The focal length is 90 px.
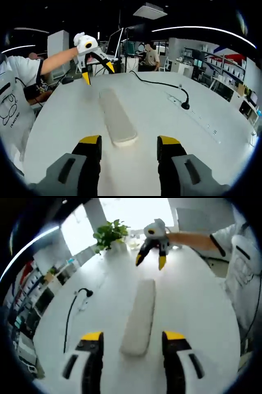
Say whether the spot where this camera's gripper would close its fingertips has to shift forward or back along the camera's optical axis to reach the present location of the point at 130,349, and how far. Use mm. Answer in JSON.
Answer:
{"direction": "forward", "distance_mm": 40}

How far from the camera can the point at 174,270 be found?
342 millimetres

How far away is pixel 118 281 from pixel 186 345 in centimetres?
36.4

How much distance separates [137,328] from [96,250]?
0.882m

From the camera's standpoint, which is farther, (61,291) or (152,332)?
(61,291)

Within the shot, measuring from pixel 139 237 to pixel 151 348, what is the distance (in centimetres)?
150.0

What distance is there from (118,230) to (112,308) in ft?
2.604

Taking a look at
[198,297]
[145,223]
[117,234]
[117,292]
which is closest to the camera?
[198,297]

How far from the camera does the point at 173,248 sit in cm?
54.1

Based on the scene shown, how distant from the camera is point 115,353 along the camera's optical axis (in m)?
0.175

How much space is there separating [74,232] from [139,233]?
252.5 centimetres

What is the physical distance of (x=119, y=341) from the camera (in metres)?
0.198

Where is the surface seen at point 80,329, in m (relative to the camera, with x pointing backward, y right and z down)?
(-0.249, -0.190, 0.124)

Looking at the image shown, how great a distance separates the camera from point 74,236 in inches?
84.94

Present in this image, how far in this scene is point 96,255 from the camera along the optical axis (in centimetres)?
104.7

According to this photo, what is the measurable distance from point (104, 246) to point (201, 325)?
3.025ft

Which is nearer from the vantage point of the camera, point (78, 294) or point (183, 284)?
point (183, 284)

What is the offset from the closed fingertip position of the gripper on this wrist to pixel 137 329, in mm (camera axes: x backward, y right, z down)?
(-75, 12, 33)

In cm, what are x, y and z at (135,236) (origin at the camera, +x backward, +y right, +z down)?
(-128.1, 3.2, -106.7)

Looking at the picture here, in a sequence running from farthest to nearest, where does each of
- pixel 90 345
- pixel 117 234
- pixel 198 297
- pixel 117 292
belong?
pixel 117 234 → pixel 117 292 → pixel 198 297 → pixel 90 345

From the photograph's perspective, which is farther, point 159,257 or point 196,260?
point 196,260

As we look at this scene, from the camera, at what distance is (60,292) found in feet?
1.917

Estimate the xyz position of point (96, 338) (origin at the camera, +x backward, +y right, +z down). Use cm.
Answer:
(-8.3, -4.2, 5.0)

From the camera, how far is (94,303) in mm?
329

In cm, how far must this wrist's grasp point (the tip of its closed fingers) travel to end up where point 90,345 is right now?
7.0

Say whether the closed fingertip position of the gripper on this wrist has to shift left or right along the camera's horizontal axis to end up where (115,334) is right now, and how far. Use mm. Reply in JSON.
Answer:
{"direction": "left", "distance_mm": 46}

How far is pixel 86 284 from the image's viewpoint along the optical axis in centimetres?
47.3
